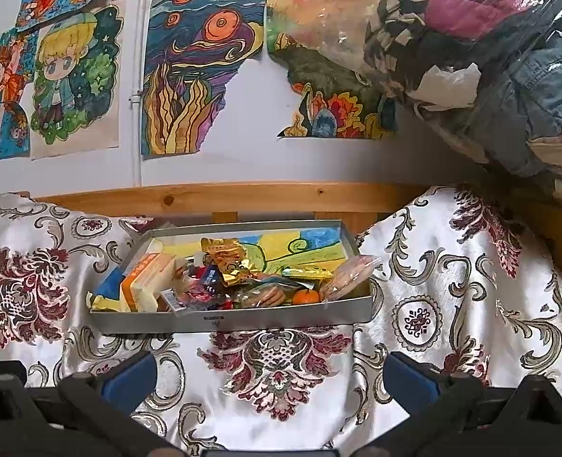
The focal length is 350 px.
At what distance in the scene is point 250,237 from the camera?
0.61 metres

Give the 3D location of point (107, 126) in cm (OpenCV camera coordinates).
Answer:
(-37.6, -23.2, 68.6)

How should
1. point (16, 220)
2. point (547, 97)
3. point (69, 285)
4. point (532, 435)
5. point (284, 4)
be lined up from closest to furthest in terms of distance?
1. point (532, 435)
2. point (547, 97)
3. point (69, 285)
4. point (16, 220)
5. point (284, 4)

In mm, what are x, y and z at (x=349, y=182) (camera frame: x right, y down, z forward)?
(126, -86, 640)

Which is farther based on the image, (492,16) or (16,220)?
(16,220)

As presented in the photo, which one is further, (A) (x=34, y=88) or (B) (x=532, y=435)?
(A) (x=34, y=88)

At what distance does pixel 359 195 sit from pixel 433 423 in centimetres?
59.4

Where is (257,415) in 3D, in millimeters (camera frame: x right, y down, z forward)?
(-22, 182, 310)

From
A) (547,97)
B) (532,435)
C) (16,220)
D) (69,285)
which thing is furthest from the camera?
(16,220)

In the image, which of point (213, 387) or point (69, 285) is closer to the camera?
point (213, 387)

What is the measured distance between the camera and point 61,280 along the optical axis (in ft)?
1.36

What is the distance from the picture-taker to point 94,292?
1.395 feet

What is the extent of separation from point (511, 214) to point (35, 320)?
69.7cm

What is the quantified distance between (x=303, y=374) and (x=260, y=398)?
5.1cm

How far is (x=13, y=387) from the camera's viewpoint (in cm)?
6.1

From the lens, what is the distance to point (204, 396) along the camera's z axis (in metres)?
0.32

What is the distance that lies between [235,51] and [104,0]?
0.37 metres

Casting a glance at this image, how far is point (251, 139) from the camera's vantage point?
0.69 metres

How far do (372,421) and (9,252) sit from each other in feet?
1.70

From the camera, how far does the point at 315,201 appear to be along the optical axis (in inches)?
25.15

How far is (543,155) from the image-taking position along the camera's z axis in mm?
333

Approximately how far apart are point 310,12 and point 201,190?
43.4 cm

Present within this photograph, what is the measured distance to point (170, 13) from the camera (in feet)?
2.11
